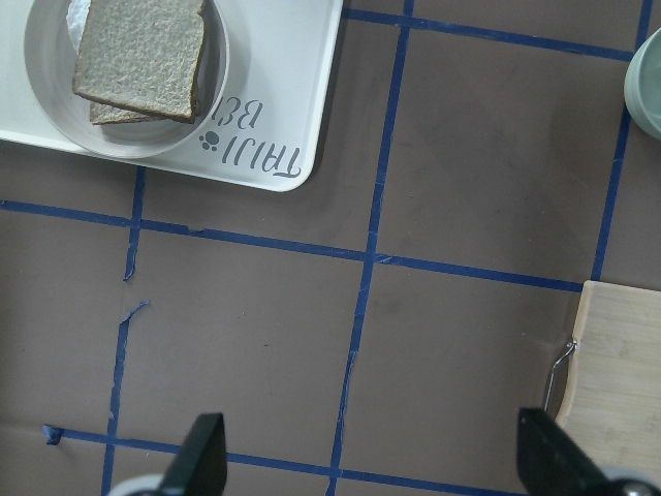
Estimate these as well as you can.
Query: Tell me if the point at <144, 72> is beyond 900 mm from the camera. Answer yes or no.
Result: No
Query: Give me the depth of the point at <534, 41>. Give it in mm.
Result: 477 mm
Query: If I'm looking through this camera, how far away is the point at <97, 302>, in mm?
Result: 500 mm
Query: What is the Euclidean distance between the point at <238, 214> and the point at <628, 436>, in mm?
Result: 471 mm
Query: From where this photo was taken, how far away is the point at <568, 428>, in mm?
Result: 496 mm
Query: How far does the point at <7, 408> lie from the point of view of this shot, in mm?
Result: 513 mm
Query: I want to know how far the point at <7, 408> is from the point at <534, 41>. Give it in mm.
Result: 673 mm
